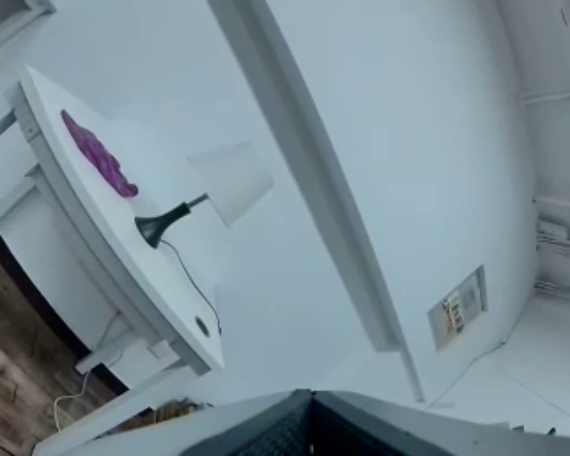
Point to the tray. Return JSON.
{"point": null}

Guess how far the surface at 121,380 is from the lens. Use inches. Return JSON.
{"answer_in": 41.6}

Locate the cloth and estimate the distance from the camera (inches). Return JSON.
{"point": [98, 152], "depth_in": 21.8}

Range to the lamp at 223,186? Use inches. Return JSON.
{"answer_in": 24.9}

